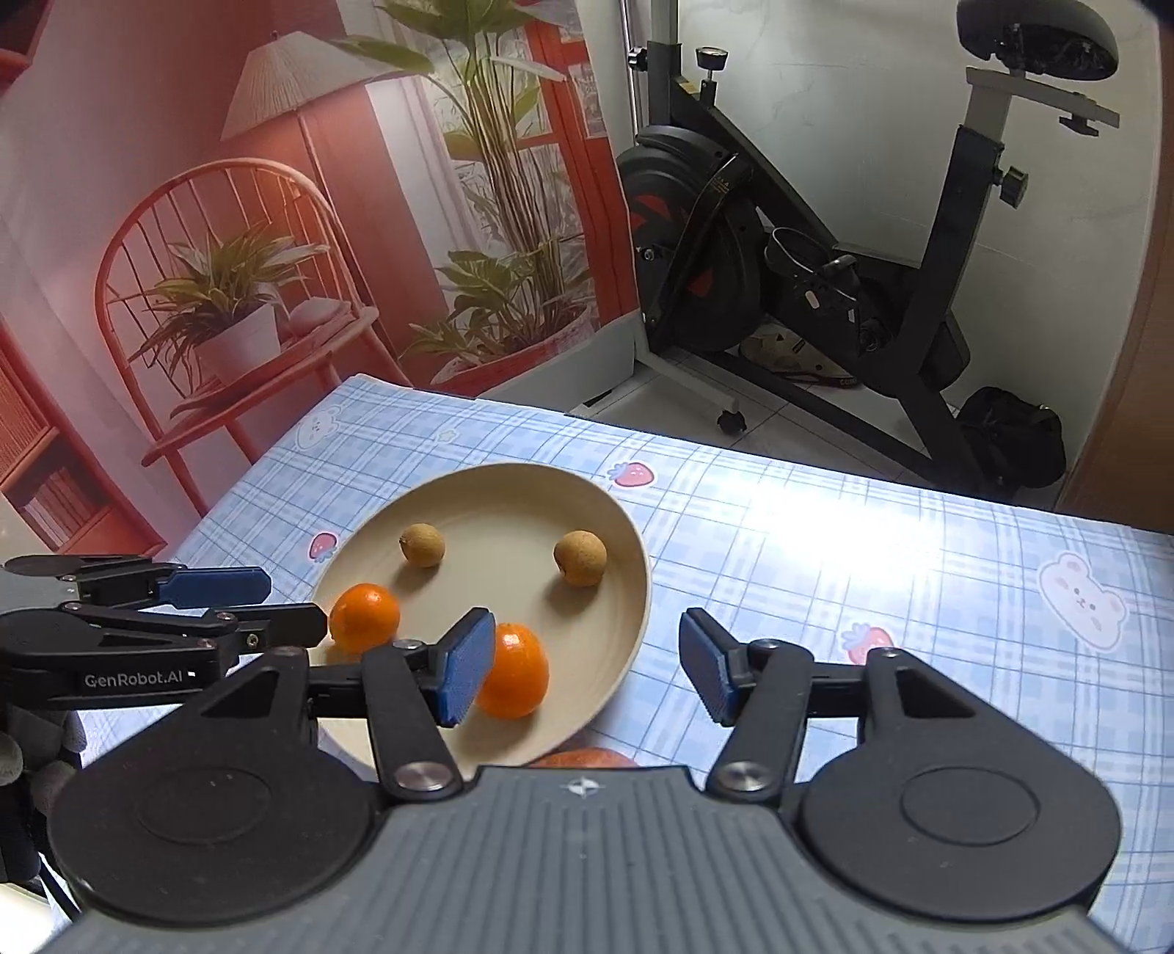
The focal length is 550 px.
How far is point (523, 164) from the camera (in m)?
0.809
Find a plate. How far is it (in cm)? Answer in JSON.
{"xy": [503, 518], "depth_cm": 32.7}
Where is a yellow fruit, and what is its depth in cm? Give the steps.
Pixel: (580, 555)
Endpoints: (568, 533), (597, 584)
Apparent span = sqrt((597 - 568)^2 + (584 - 533)^2) = 59 px
True span ≈ 3.0 cm
Distance from the camera = focal length * true span / apparent span = 550 * 3.0 / 59 = 28.0 cm
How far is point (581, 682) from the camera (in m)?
0.243
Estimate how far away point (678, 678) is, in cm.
24.1
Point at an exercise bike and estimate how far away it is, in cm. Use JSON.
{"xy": [731, 249], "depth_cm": 92.1}
